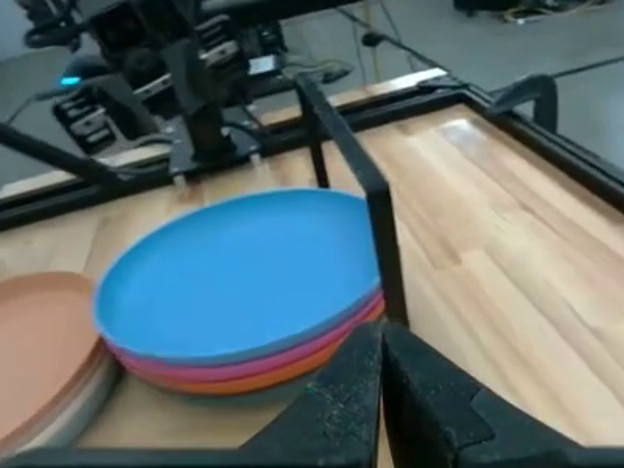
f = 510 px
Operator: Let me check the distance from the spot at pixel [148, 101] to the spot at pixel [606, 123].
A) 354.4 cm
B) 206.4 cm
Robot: B
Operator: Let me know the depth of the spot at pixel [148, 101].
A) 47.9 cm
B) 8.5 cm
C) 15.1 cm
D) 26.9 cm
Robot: A
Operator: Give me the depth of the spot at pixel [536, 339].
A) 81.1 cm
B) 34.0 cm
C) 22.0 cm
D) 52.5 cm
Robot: B
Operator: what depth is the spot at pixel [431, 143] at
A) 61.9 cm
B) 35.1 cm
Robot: A
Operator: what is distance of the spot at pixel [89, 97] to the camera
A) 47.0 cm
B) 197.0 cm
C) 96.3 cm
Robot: A
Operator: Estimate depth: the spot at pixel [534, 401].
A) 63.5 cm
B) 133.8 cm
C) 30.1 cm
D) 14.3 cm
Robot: C
